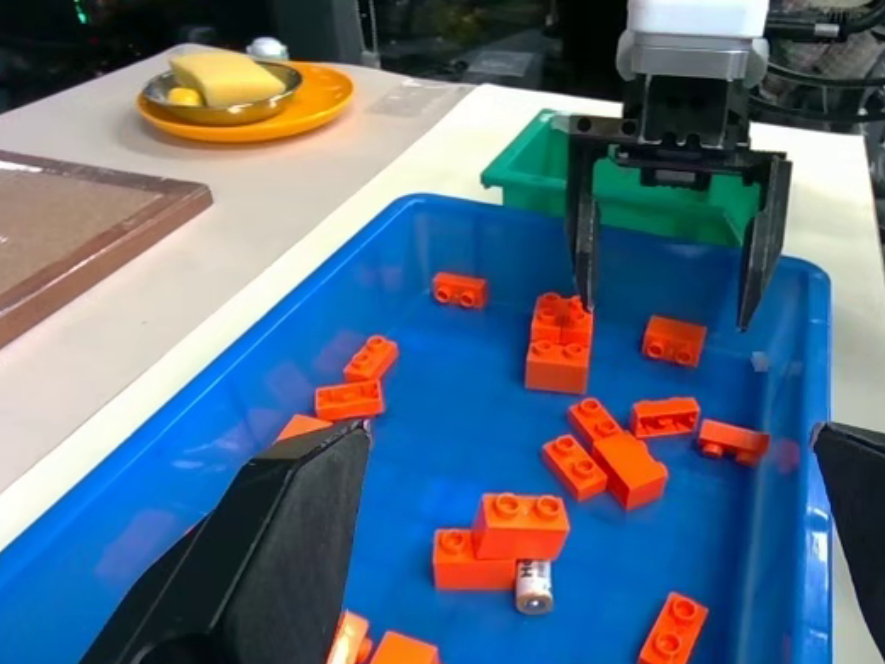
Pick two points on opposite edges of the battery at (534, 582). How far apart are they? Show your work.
Real size: about 1.9 cm
Endpoints: (534, 561), (534, 613)
Size in pixels = 613 - 561 = 52 px
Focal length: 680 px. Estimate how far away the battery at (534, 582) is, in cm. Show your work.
Depth = focal length * real size / size in pixels = 680 * 1.9 / 52 = 24.8 cm
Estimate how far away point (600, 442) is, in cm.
29.6
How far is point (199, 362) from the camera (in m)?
0.354
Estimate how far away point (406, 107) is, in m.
0.672
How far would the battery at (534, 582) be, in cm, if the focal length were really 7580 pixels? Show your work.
Depth = focal length * real size / size in pixels = 7580 * 1.9 / 52 = 277.0 cm
